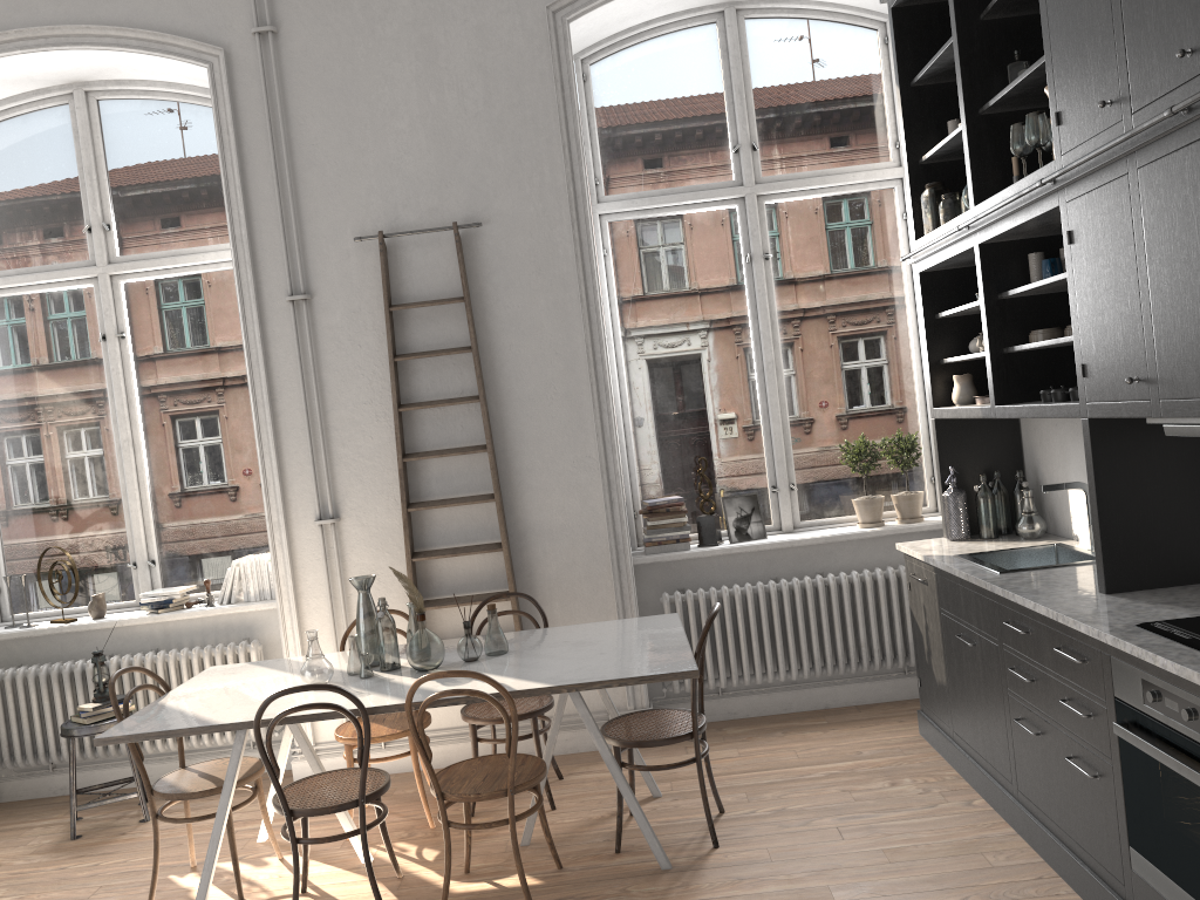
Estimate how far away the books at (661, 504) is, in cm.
572.7
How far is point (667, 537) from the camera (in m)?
5.710
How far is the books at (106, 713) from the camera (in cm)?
524.0
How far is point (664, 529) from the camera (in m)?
5.722
